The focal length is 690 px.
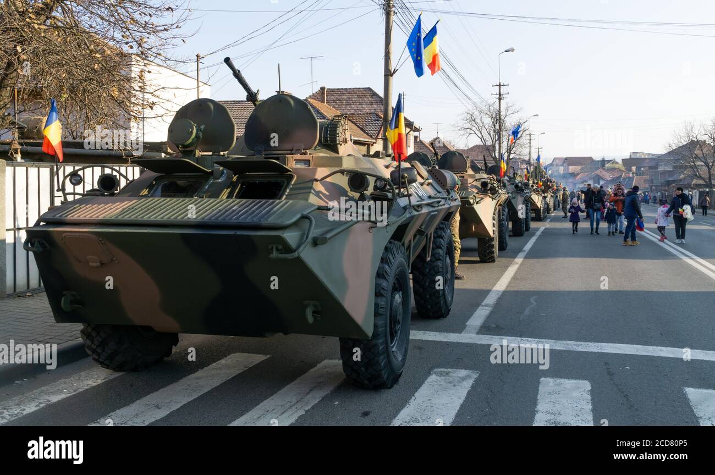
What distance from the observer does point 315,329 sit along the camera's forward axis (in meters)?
4.55

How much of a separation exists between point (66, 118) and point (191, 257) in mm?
8774

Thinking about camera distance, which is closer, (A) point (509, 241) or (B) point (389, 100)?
(B) point (389, 100)

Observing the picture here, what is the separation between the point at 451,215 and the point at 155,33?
5.33 m

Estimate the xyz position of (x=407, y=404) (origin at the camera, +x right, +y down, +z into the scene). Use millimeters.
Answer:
(354, 1175, 4867)

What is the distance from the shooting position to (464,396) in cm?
505

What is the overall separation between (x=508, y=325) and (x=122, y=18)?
7025 millimetres

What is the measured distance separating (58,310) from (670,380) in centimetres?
463

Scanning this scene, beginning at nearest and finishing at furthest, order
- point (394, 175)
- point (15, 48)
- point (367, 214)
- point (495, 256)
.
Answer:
point (367, 214)
point (394, 175)
point (15, 48)
point (495, 256)

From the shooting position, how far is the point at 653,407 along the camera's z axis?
4.77 metres

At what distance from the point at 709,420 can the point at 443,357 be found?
227 centimetres

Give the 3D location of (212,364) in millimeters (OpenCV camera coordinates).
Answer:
(-1259, 1106, 6008)

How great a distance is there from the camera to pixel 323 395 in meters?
5.07

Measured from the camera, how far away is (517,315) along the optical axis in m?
8.07

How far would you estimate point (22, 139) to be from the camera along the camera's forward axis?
12414mm

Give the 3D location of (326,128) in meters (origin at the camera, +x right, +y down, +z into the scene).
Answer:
(-0.27, -0.96, 6.11)

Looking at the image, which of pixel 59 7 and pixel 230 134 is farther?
pixel 59 7

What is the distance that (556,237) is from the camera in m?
19.3

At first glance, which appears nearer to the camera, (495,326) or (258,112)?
(258,112)

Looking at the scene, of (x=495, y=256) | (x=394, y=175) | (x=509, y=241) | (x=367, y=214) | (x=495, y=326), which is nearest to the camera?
(x=367, y=214)

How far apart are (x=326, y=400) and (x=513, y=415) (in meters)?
1.31

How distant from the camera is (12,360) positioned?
5.72 meters

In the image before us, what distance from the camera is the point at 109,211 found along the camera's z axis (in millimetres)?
4613
